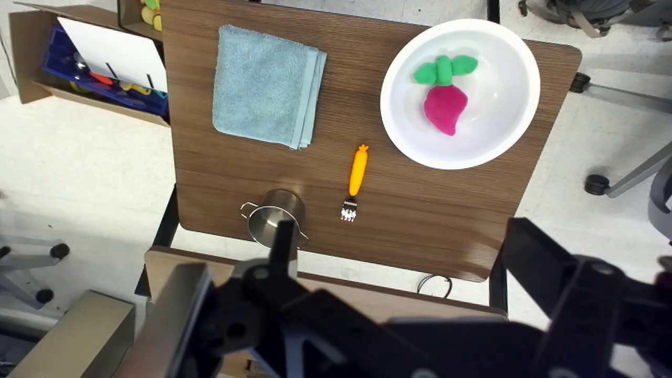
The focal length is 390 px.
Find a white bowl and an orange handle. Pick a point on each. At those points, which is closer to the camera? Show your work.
White bowl: at (500, 87), depth ≈ 54.6 cm
Orange handle: at (360, 155), depth ≈ 64.4 cm
Comparison: 54.6 < 64.4
Answer: white bowl
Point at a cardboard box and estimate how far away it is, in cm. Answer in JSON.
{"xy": [31, 24], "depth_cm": 107.6}
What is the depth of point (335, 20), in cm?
55.8
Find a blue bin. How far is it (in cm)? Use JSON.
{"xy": [59, 62], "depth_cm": 116.1}
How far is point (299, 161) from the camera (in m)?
0.680
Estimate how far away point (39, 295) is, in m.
2.047
